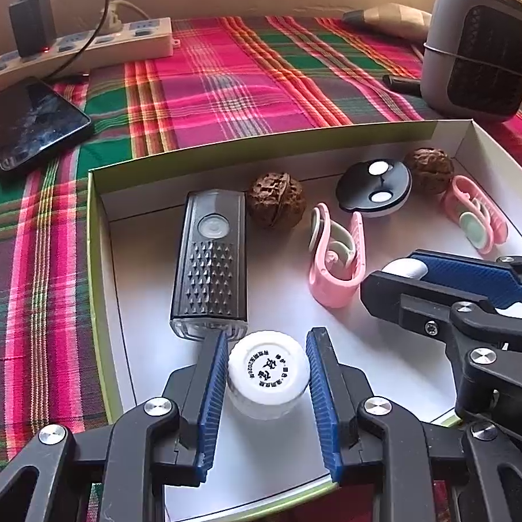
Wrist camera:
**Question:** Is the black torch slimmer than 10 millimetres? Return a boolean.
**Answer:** false

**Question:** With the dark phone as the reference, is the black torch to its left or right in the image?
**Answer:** right

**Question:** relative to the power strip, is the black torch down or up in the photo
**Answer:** down

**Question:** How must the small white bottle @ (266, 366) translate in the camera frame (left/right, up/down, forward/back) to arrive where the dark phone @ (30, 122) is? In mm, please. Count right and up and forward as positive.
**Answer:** [-182, 135, 109]

